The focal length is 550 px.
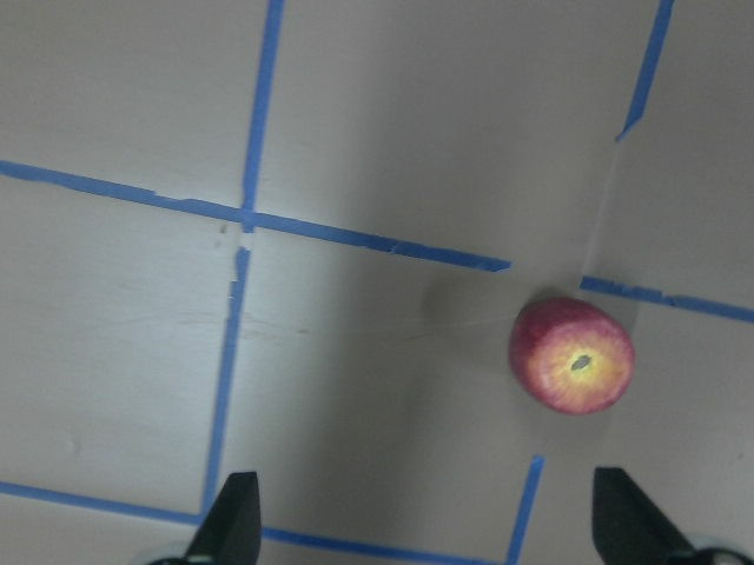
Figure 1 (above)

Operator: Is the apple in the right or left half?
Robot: right
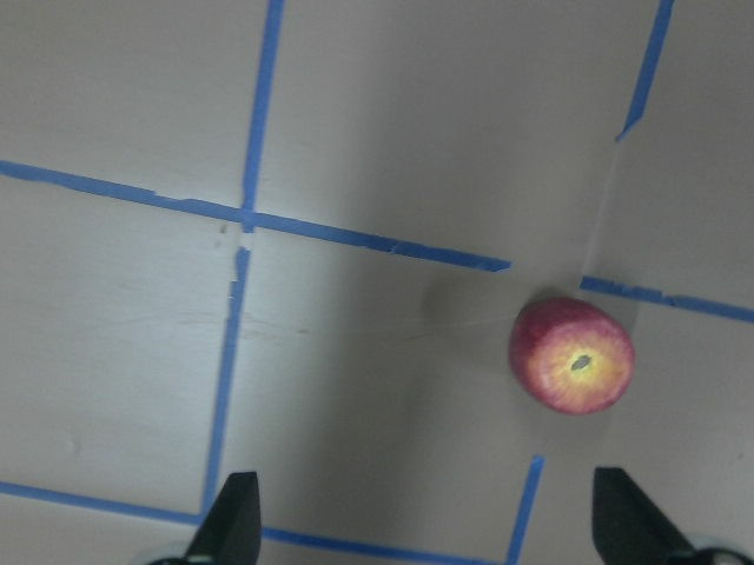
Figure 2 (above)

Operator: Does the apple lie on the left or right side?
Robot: right
